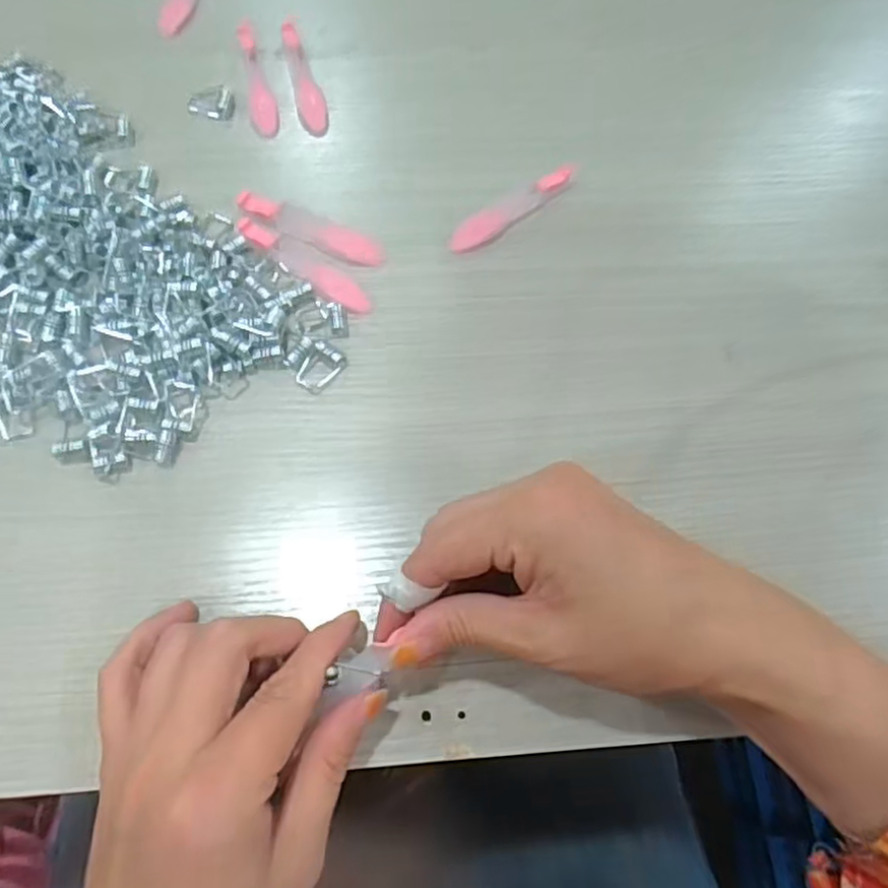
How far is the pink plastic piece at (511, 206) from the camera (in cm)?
36.0
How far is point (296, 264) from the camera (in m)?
0.34
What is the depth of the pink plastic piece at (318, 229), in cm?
34.8
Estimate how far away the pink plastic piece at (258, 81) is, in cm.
39.1
